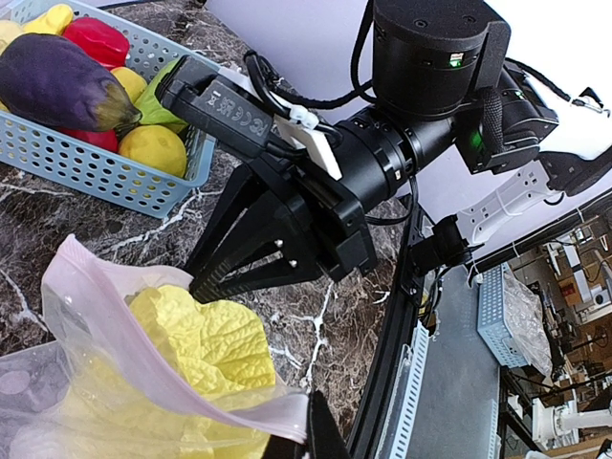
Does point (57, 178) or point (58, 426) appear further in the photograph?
point (57, 178)

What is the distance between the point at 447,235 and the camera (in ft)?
1.802

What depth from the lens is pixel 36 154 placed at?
0.226 m

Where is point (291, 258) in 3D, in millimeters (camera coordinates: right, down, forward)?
(-4, 16, 192)

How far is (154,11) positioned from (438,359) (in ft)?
2.789

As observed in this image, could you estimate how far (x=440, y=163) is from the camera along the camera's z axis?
2.365ft

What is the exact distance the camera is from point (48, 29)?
24.3 cm

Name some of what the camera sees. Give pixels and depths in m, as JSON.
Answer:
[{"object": "blue basket", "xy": [86, 167], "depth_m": 0.247}, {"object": "eggplant", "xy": [57, 86], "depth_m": 0.175}, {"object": "yellow fruit", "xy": [153, 148], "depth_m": 0.276}]

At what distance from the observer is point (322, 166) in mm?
167

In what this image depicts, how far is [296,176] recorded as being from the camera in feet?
0.580

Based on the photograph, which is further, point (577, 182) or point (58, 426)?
point (577, 182)

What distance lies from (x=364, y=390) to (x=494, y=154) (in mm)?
349

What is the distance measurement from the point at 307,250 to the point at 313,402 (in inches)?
4.32

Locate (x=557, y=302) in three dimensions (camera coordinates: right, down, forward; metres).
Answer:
(3.385, 0.937, 3.289)

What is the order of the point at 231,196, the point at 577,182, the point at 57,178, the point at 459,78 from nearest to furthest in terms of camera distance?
1. the point at 459,78
2. the point at 231,196
3. the point at 57,178
4. the point at 577,182

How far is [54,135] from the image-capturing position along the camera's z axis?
0.671ft

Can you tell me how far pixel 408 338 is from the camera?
1.706 ft

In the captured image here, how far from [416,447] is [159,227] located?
1.595 feet
